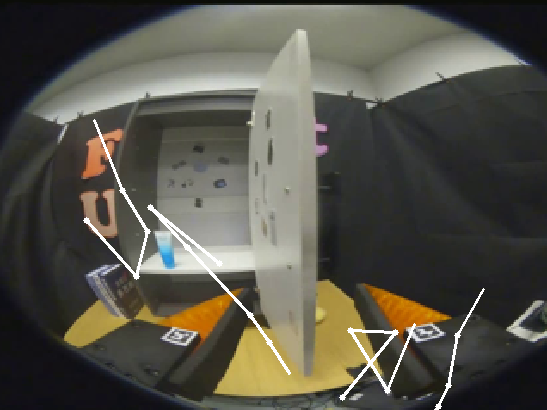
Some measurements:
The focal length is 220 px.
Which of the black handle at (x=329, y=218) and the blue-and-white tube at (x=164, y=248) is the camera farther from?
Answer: the black handle
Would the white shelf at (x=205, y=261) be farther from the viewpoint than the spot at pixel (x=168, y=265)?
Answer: yep
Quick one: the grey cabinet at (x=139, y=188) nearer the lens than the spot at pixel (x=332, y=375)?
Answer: nope
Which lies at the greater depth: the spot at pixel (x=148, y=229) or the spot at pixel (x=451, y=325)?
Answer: the spot at pixel (x=148, y=229)
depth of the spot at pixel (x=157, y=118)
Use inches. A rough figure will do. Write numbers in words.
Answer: twenty-four inches
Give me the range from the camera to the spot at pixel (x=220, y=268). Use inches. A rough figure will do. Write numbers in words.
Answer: twenty-three inches
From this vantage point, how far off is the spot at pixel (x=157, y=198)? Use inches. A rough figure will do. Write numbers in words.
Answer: thirty-one inches
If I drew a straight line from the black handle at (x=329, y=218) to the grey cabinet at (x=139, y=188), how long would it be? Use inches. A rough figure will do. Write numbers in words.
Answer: thirty-six inches
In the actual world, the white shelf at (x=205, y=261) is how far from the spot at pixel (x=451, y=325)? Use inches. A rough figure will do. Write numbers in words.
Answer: twenty-seven inches
